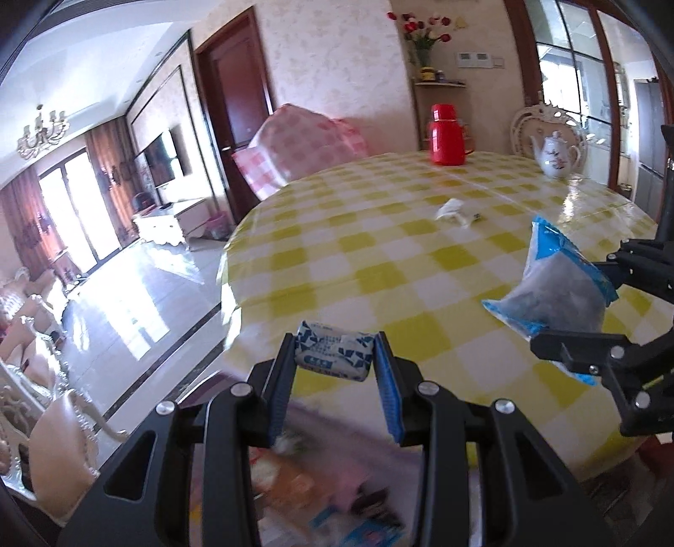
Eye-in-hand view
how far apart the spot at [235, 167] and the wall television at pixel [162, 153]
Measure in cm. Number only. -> 154
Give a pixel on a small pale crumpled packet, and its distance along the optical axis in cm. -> [456, 210], 42cm
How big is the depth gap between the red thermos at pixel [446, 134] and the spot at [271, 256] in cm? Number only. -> 33
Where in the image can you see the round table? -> [379, 261]
